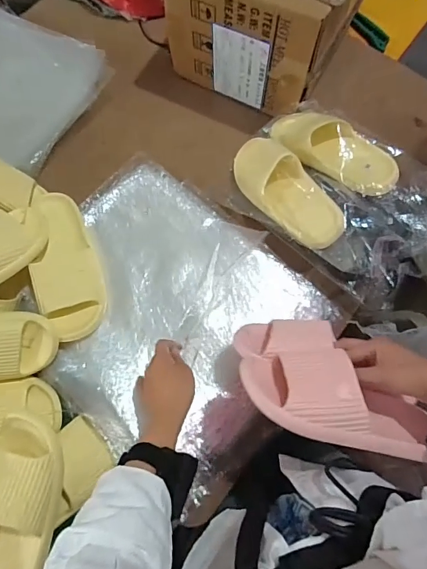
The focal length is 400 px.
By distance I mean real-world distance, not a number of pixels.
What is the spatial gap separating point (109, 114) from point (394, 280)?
0.600 metres

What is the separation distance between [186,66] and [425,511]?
2.570 ft

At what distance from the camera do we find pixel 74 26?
0.856 meters

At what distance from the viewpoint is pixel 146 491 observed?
1.285 feet

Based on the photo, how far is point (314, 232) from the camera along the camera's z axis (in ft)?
2.140

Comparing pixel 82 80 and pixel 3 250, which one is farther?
pixel 82 80

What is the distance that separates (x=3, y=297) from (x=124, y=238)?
0.708ft

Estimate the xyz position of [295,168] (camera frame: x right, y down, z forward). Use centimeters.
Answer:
(13.4, -19.0, 64.6)

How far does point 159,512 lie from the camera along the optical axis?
39.1cm

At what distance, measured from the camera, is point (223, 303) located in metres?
0.662

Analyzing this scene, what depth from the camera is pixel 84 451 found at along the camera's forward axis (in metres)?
0.577

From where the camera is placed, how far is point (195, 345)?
643mm

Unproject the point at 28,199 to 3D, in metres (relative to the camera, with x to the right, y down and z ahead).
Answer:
(-0.322, -0.150, 0.686)

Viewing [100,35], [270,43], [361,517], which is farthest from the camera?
[100,35]

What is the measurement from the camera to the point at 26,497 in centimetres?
51.7

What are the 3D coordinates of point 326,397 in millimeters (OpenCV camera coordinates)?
(124, 124, 446)

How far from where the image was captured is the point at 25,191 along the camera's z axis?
685mm

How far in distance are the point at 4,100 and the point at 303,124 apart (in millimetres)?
577

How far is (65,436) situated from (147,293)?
0.245 metres

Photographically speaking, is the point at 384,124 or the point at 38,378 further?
the point at 384,124

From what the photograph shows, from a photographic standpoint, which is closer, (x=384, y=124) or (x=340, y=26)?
(x=340, y=26)

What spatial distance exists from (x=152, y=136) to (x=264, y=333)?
18.06 inches

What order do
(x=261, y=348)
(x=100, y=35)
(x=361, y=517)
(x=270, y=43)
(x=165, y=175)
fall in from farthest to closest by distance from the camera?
(x=100, y=35) > (x=165, y=175) > (x=270, y=43) > (x=261, y=348) > (x=361, y=517)
